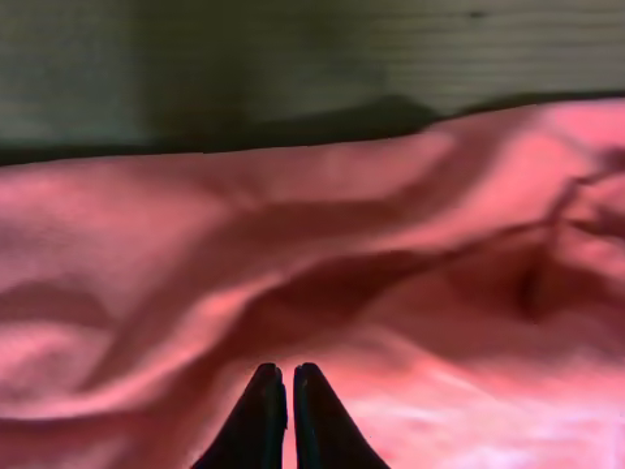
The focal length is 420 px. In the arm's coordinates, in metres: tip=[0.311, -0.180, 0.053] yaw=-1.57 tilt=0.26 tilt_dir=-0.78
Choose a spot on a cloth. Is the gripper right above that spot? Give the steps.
Cloth: pixel (458, 261)
Where the gripper would land: (260, 300)
Error right in the image ~ 0.073 m
Error up in the image ~ 0.008 m
Image right, in the arm's axes = (cos(yaw), sin(yaw)) = (cos(-1.57), sin(-1.57)) = (0.001, -1.000)
Image up, in the arm's axes = (-sin(yaw), cos(yaw)) = (1.000, 0.001)
Move = error right * image right + error up * image up = 0.073 * (0.001, -1.000) + 0.008 * (1.000, 0.001) = (0.008, -0.073) m
Target = tip + move = (0.311, -0.180) + (0.008, -0.073) = (0.319, -0.253) m
Length of the move = sqrt(0.008**2 + (-0.073)**2) = 0.073 m
Lined up (within 0.02 m)? 0.073 >= 0.02, so no
